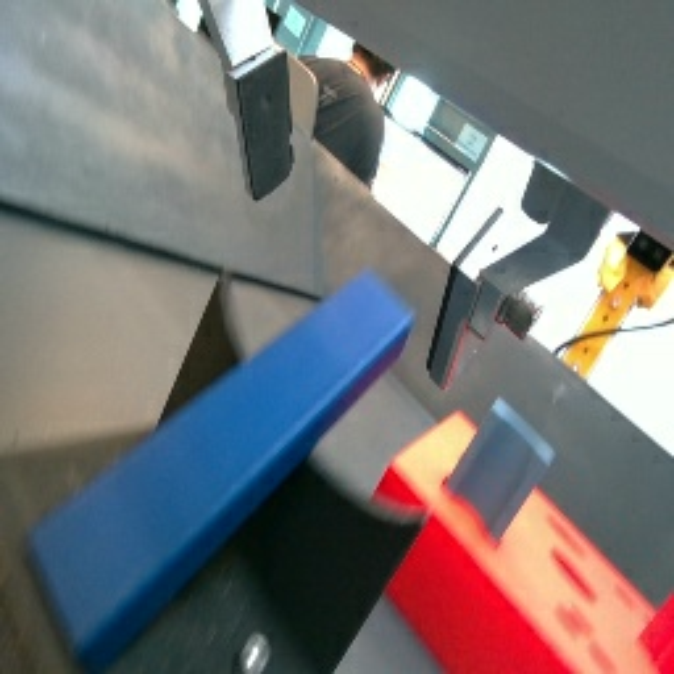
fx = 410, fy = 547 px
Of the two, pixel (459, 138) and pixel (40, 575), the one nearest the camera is pixel (40, 575).
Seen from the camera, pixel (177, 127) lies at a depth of 41.0 centimetres.
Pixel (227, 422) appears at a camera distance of 14.3 centimetres.
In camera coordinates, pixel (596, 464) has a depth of 48.7 centimetres.
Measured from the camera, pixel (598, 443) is 49.0 centimetres away.
